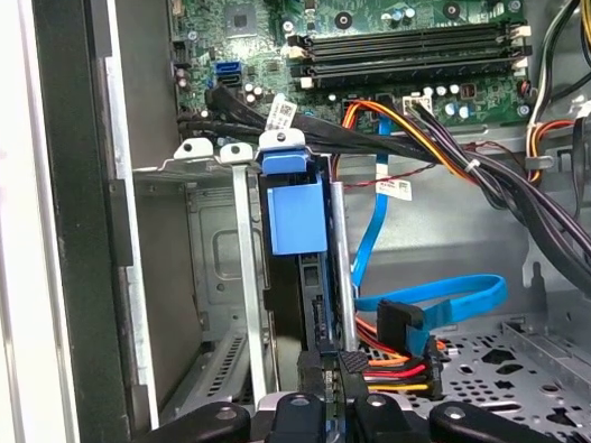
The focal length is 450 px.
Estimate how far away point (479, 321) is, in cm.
33.0
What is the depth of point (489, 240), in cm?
32.8
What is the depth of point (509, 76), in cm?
30.8
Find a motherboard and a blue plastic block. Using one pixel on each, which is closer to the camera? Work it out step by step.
Motherboard: at (324, 17), depth: about 30.9 cm
Blue plastic block: at (297, 218), depth: about 17.2 cm
Comparison: 17.2 < 30.9
Closer to the camera: blue plastic block
